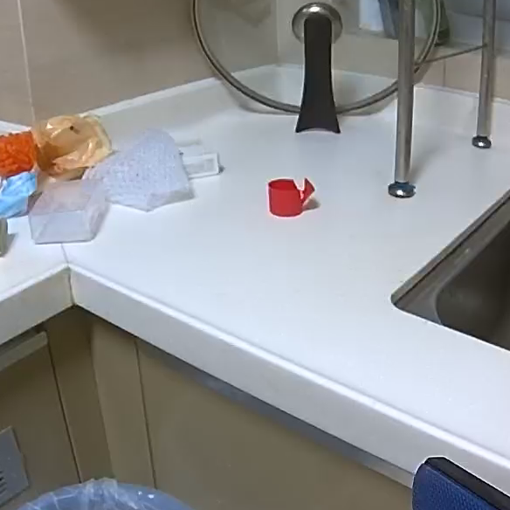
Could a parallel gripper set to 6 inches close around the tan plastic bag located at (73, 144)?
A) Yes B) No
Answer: A) Yes
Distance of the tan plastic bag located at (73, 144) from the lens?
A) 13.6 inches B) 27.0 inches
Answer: B) 27.0 inches
